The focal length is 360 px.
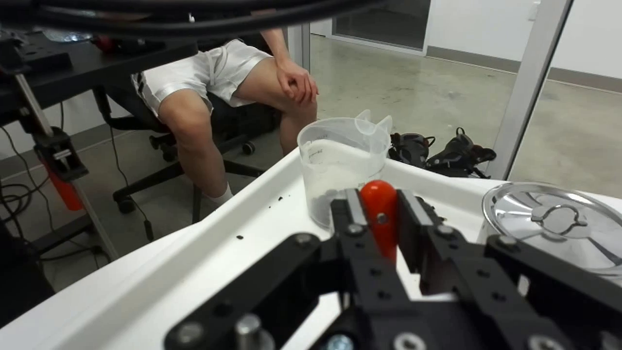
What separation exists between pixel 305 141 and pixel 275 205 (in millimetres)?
80

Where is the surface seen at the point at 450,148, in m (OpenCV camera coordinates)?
(0.586, -0.112, 1.490)

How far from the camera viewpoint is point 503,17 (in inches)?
101.93

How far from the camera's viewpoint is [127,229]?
51.62 inches

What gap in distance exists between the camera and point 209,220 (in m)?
0.32

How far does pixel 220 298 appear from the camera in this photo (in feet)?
0.31

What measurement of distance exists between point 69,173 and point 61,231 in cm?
110.4

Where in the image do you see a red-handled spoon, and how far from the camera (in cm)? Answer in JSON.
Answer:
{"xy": [381, 216], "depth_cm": 16.0}

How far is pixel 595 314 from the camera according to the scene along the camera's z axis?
0.316ft

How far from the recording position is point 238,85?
1125mm

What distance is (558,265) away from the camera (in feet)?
0.36

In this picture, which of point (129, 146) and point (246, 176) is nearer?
point (246, 176)

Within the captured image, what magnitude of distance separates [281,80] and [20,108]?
79.0cm

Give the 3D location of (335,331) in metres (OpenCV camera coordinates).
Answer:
(0.006, 0.039, 0.088)

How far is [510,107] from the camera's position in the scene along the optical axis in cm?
139.7

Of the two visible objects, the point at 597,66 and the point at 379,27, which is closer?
the point at 597,66

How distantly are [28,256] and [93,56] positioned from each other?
0.27m

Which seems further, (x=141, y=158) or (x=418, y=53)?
(x=418, y=53)
